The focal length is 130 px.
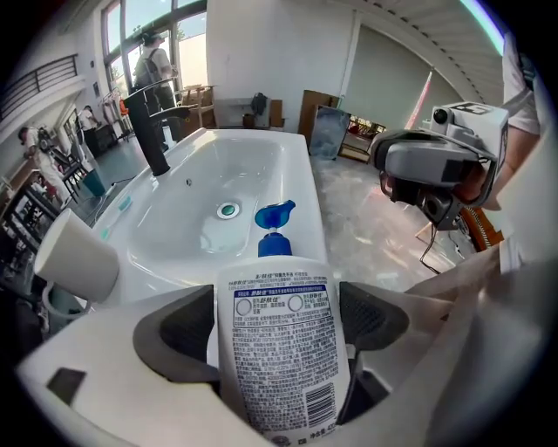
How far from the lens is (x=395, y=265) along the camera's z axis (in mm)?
1043

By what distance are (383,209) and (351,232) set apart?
78.0 cm

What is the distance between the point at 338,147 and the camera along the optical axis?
1.977m

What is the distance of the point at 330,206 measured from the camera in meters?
1.432

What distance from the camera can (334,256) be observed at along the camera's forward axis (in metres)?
1.087

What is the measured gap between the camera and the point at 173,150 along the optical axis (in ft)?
0.996

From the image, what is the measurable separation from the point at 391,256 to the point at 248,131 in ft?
5.353

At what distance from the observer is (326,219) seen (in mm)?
1311

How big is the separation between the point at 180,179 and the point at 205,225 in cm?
12.4

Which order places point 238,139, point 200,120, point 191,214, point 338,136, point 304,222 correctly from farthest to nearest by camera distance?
point 338,136 > point 200,120 > point 238,139 > point 191,214 > point 304,222

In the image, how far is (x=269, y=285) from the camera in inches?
2.62

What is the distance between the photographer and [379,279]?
0.965 m

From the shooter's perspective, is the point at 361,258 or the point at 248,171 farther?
the point at 361,258

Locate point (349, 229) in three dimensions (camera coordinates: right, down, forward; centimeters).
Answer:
(74.4, 7.3, 126.8)

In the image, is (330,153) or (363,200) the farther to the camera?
(330,153)

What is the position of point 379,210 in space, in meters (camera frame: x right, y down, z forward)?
(1.358, -0.151, 1.493)

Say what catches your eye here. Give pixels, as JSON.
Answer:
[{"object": "black faucet", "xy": [153, 130]}]

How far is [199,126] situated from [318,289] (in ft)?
7.621
